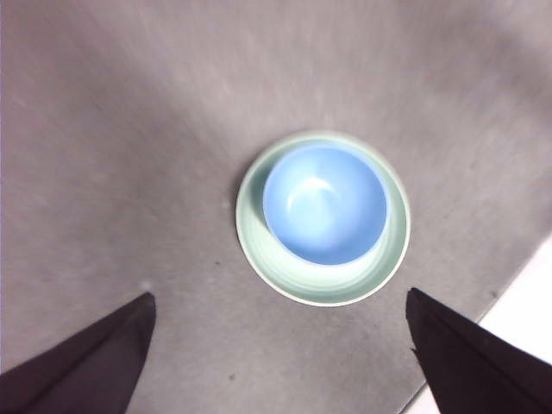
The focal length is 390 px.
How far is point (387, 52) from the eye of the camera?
53.0 centimetres

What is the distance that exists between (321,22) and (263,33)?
8.0cm

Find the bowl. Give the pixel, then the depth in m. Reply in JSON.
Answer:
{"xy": [324, 203], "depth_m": 0.464}

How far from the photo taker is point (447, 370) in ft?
0.316

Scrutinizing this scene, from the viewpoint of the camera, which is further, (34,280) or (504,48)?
(504,48)

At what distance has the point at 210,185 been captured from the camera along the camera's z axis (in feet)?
1.524

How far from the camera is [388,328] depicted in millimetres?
446

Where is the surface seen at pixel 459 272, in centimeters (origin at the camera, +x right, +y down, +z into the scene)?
(21.1, 7.8, 46.9)

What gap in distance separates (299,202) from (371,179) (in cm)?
8.7

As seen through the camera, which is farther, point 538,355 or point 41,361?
point 538,355

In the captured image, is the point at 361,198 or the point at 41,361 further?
the point at 361,198

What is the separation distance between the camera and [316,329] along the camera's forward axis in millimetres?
437

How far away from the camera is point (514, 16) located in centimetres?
56.2

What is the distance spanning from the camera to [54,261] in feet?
1.405

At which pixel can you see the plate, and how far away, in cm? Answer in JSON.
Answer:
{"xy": [390, 259], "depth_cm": 46.1}

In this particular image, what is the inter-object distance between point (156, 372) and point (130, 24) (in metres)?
0.421

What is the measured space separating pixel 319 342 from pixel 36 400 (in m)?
0.390

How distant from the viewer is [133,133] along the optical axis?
0.471 metres

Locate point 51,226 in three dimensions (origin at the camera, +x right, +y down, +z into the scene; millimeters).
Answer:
(-256, 21, 437)
